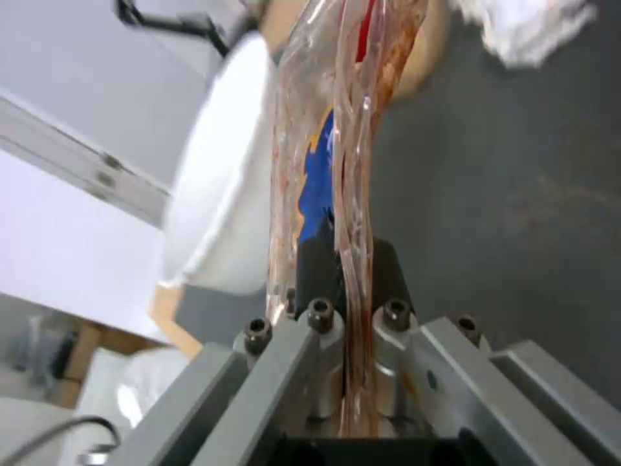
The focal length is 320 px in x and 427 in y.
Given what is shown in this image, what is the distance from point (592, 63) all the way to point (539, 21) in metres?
0.032

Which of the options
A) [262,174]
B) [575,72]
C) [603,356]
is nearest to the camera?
[603,356]

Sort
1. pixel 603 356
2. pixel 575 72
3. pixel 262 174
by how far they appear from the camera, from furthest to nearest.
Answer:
pixel 262 174 > pixel 575 72 > pixel 603 356

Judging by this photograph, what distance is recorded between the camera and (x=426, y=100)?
0.792 feet

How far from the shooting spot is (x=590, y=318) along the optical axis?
137 millimetres

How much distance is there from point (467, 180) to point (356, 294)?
0.131 metres

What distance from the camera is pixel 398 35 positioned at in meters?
0.127

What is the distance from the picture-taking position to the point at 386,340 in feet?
0.304

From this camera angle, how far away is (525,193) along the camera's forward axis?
171 millimetres

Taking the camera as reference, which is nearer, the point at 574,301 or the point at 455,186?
the point at 574,301

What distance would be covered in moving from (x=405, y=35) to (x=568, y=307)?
0.391 feet

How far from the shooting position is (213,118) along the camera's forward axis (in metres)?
0.417

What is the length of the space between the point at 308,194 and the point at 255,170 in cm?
13.8

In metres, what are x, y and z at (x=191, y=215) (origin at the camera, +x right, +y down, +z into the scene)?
(-0.159, -0.018, 0.413)

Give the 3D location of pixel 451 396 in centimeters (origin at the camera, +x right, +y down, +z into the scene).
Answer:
(3.2, 2.8, 7.2)

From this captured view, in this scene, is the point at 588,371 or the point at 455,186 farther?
the point at 455,186

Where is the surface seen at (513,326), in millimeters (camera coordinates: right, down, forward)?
(103, 36, 158)

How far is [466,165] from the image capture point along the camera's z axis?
20.2 centimetres

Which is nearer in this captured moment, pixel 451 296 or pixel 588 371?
pixel 588 371

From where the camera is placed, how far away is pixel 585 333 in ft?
0.451

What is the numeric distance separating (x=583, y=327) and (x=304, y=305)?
0.129 m

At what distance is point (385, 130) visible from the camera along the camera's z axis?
266 mm
